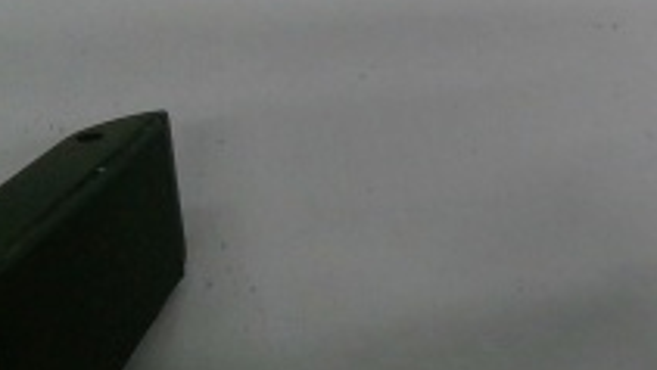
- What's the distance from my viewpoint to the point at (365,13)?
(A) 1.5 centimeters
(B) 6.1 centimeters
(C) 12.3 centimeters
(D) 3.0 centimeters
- C
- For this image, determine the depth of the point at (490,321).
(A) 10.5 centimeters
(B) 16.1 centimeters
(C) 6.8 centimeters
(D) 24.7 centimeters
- A
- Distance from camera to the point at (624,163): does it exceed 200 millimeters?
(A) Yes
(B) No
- B
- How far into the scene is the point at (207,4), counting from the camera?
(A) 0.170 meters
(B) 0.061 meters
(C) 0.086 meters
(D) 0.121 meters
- D
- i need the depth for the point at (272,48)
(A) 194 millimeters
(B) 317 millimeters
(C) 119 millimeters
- C
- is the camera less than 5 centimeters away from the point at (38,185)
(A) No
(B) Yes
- A
